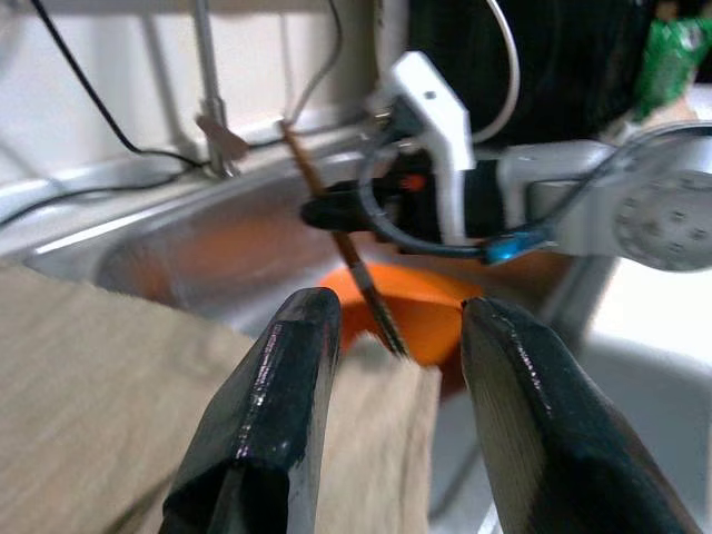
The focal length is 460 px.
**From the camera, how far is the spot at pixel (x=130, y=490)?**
The range from the camera to the spot at pixel (x=130, y=490) is 19.2 centimetres.

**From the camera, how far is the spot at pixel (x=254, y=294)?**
The range from the camera to the spot at pixel (x=254, y=294) is 56.5 centimetres.

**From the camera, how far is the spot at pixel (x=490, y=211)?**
The range from the camera to the spot at pixel (x=490, y=211) is 26.5 centimetres.

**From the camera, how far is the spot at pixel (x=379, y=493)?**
The range from the camera to the spot at pixel (x=379, y=493) is 18.9 centimetres.

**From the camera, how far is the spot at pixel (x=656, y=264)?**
The range from the camera to the spot at pixel (x=656, y=264) is 24.1 centimetres.

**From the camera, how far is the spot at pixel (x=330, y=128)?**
The range from the camera to the spot at pixel (x=330, y=128) is 72.1 centimetres.

